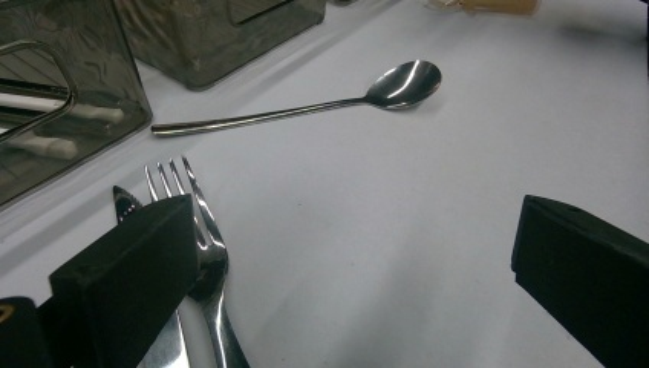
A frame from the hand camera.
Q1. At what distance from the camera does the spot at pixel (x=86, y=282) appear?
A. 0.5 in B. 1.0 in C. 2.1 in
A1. C.

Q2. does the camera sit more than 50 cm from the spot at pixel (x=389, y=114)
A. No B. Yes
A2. A.

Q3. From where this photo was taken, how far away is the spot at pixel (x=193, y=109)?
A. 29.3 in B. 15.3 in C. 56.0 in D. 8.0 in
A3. D.

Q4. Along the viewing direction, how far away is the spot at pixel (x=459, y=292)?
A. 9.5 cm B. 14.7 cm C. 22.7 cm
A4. B.

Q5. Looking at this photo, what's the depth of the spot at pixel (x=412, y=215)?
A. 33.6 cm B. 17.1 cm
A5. B.

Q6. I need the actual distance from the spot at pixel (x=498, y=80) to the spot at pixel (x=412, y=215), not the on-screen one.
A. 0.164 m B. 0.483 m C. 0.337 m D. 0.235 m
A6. A.

